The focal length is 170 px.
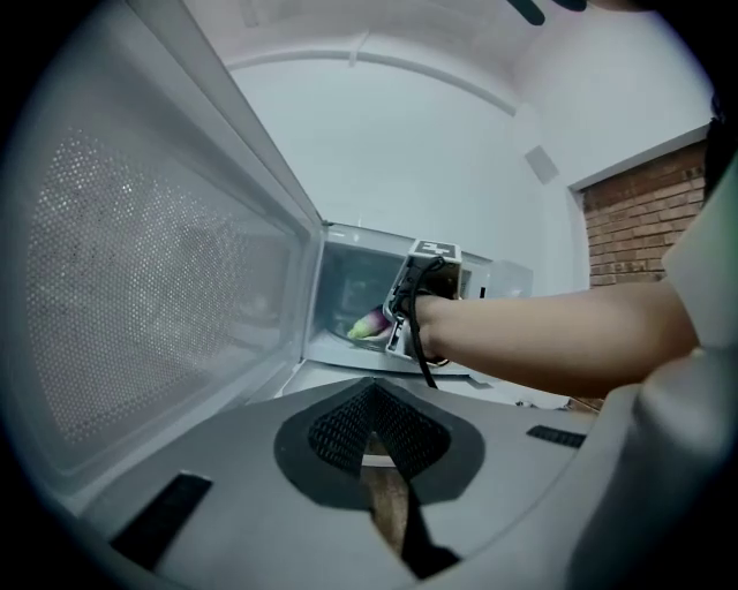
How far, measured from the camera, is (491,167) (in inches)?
26.62

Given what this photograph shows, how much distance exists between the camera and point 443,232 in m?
0.637

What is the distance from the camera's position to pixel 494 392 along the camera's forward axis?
0.259 metres

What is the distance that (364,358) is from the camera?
0.965ft

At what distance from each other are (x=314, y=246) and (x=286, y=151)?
67.1cm

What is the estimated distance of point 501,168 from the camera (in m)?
0.684

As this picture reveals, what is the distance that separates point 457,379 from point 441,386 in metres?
0.053

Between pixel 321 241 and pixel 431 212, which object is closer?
pixel 321 241

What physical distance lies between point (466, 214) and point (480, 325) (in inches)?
27.50

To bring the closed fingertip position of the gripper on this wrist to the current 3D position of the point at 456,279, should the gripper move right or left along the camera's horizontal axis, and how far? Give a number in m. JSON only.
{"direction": "right", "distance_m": 0.099}

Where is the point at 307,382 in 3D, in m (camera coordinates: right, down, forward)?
(-0.092, 0.126, 0.224)

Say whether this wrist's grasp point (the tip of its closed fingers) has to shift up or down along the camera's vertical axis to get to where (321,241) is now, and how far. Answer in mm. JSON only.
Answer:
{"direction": "up", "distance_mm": 139}

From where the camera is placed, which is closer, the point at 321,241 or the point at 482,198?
the point at 321,241

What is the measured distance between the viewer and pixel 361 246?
27.9 centimetres

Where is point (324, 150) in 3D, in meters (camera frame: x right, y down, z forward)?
(-0.197, -0.598, 0.591)

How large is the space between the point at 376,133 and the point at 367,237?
712mm

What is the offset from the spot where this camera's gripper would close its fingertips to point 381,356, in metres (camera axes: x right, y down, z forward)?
(0.008, 0.059, 0.189)

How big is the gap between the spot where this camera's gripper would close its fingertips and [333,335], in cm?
24.2

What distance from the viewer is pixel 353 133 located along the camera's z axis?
1.977 ft

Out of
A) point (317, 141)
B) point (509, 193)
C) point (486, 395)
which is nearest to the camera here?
point (486, 395)

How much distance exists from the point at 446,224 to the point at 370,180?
0.348 m

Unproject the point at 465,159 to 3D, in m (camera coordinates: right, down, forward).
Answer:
(0.450, -0.650, 0.657)

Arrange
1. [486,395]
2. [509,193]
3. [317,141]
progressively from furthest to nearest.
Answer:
[509,193], [317,141], [486,395]

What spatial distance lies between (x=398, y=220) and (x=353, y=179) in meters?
0.243

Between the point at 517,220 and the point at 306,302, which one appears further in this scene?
the point at 517,220

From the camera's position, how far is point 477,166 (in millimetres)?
665

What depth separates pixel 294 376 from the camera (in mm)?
227
